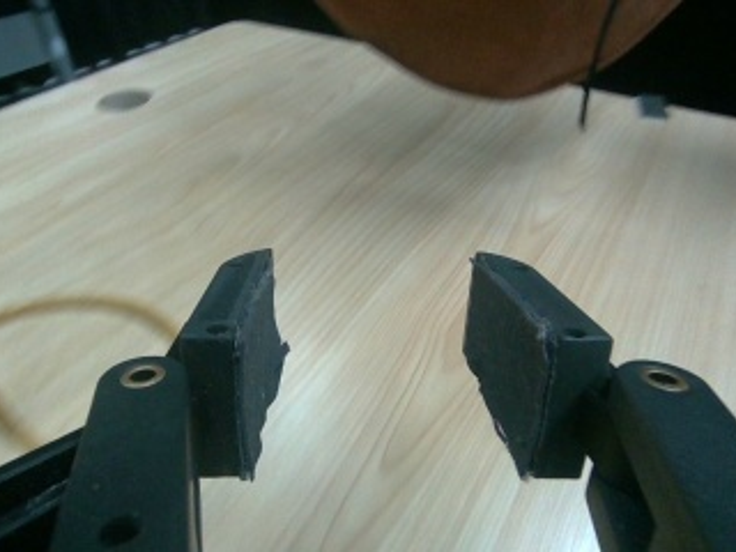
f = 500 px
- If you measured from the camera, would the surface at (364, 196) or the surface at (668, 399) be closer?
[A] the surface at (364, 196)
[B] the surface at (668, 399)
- B
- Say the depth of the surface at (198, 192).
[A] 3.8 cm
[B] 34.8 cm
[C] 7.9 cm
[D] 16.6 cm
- B
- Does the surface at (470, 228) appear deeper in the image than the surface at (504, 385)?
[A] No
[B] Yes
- B
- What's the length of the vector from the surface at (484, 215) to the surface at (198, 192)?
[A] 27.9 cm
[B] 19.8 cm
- B
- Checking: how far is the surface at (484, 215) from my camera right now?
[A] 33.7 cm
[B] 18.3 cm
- A
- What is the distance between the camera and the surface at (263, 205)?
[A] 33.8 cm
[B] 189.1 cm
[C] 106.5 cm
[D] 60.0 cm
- A
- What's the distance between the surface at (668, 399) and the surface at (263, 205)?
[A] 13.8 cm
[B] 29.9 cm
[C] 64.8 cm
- B
